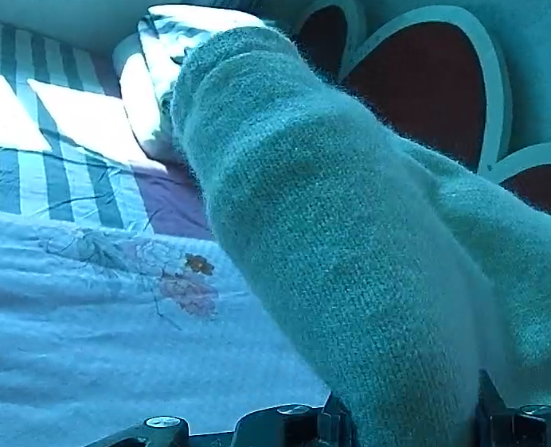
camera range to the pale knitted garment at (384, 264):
0.4 ft.
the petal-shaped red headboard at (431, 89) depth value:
5.2 ft.
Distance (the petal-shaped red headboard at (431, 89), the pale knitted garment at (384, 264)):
5.1 ft.
